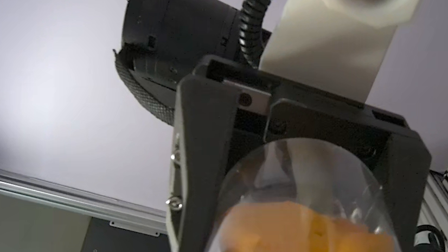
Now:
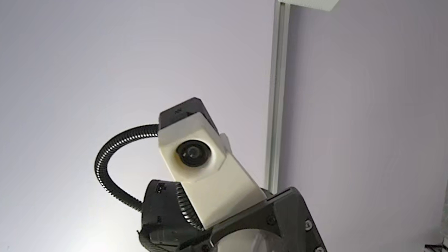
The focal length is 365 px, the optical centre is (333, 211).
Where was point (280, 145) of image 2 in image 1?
hidden
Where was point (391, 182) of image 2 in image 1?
[419, 91]
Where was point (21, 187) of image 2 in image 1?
out of view
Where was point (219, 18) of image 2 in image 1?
out of view
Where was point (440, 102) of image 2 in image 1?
out of view
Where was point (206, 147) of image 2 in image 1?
moved
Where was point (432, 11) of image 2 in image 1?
out of view
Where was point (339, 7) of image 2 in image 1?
out of view
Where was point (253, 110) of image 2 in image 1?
out of view
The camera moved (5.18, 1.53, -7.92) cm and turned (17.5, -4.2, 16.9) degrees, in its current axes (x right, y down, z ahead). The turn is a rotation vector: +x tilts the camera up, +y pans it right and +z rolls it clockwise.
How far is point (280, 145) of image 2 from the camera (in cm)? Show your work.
In image 1: hidden, so can't triangulate
Depth ≈ 72.8 cm
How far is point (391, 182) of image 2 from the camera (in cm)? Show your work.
In image 1: (419, 91)
Lens distortion: small, but non-square pixels can throw off triangulation
Depth ≈ 79.3 cm
